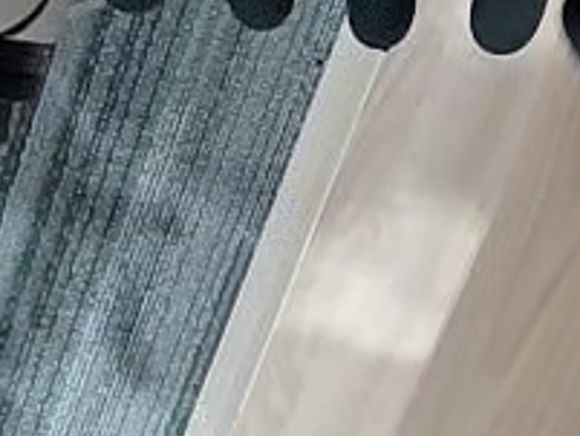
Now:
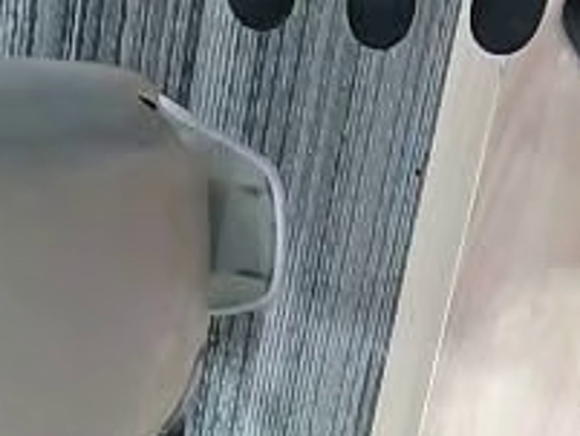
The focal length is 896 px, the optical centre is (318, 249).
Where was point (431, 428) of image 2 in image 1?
[287, 311]
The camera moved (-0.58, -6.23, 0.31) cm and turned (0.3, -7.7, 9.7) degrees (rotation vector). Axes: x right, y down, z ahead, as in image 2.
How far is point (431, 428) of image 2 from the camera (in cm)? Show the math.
In image 1: (287, 311)
Lens distortion: small
Corrected for the turn = (287, 311) rotated by (-0.3, 7.7, -9.7) degrees = (419, 310)
Disparity in y = 310 - 428 = -118 px
Pixels from centre = 310 - 249 = 61 px
Depth = (focal length × move down - pixels from centre × move ahead) / disparity = (896 × (-6.23) - 61 × 0.31) / (-118) = (-5582.08 - 18.91) / (-118) = -5600.99 / (-118) = 47.5 cm
